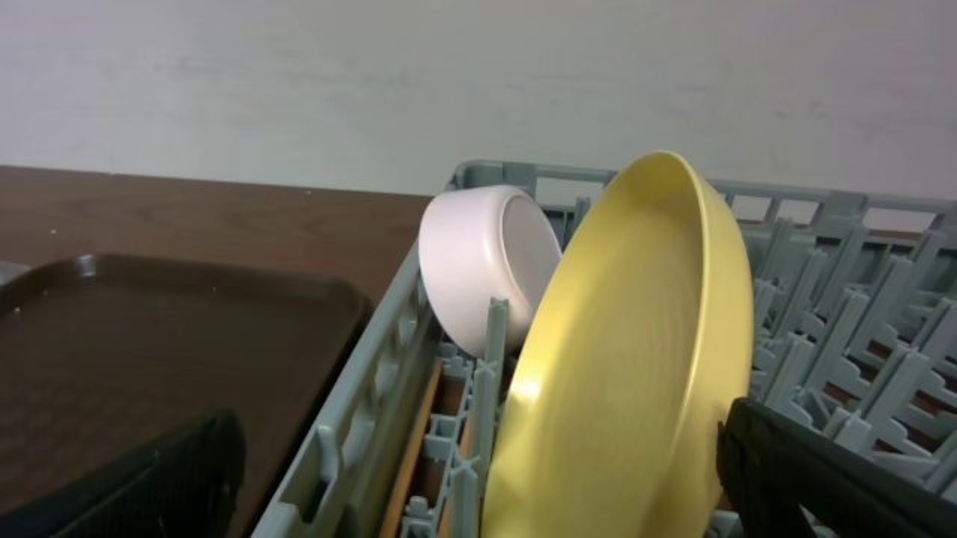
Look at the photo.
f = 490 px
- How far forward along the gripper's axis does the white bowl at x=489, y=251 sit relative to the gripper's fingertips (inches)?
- About 7.3 inches
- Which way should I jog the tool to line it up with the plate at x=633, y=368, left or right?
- Right
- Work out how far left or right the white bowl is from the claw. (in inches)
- 0.3 inches right
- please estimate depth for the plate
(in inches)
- About 8.1 inches
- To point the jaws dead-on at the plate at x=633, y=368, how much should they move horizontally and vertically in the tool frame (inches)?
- 2.6 inches right, then 2.1 inches down
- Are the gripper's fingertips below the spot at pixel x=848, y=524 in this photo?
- No
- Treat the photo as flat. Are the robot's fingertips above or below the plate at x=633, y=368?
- Below
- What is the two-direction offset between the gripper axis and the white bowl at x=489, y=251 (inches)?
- 0.3 inches right, then 1.5 inches down
